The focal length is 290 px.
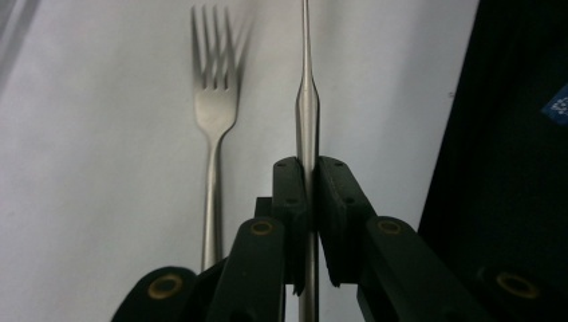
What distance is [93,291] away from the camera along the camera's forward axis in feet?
0.495

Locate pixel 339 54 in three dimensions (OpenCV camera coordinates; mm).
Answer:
(32, -62, 167)

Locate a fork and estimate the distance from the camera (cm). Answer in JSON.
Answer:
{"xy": [215, 114], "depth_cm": 16.1}

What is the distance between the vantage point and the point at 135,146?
0.158 m

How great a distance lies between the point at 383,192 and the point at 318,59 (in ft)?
0.275

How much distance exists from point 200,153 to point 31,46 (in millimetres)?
111

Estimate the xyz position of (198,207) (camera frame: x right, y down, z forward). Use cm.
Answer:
(-4.6, 2.5, 15.7)

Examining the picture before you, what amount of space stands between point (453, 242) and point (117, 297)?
0.205m

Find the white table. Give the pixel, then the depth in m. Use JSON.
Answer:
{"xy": [101, 167], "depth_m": 0.157}

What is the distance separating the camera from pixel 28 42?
160 mm

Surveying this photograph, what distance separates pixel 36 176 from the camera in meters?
0.155

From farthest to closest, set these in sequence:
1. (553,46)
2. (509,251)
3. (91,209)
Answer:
(553,46)
(509,251)
(91,209)

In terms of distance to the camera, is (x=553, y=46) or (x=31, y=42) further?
(x=553, y=46)

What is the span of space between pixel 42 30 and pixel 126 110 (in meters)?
0.066

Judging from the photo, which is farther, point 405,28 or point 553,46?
point 553,46

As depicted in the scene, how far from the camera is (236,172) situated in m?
0.160

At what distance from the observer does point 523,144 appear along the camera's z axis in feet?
0.607

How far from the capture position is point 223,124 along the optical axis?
0.529 feet

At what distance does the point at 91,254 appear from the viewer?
0.153 m

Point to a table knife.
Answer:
[307,106]
